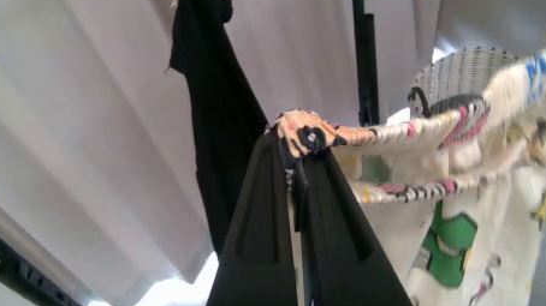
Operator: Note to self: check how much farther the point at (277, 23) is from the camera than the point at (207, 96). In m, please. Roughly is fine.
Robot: 0.51 m
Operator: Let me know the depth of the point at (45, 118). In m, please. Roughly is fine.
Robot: 0.78 m
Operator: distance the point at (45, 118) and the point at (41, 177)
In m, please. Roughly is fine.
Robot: 0.15 m
